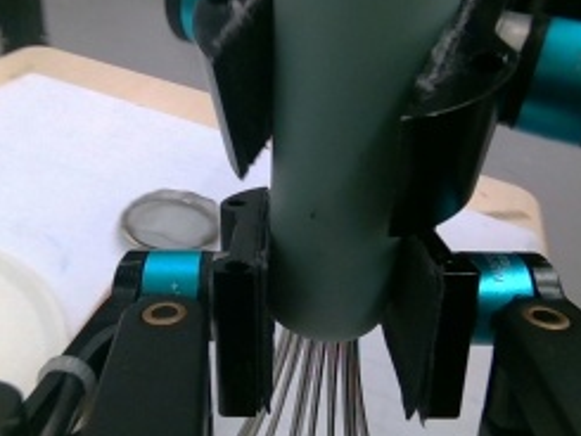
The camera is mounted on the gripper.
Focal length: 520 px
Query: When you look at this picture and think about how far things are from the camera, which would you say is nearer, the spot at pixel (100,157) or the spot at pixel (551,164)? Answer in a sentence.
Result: The spot at pixel (100,157) is the nearer one.
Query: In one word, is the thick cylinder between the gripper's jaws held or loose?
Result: Held
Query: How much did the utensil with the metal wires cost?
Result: Can't tell from the photo.
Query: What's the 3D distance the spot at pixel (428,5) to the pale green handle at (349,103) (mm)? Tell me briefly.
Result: Around 16 millimetres, point to point.
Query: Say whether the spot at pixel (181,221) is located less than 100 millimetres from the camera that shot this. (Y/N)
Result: N
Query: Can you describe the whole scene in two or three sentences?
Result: A black gripper with shiny blue metal parts holds a utensil by its thick, dull green handle, with several thin metal wires coming out of the end. Below is a table with a white surface and a light tan edge, where a round, greyish, translucent-looking object lies near a pale round item at the left. The floor beyond the table is grey.
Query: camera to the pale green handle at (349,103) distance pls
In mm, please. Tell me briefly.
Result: Depth: 67 millimetres.
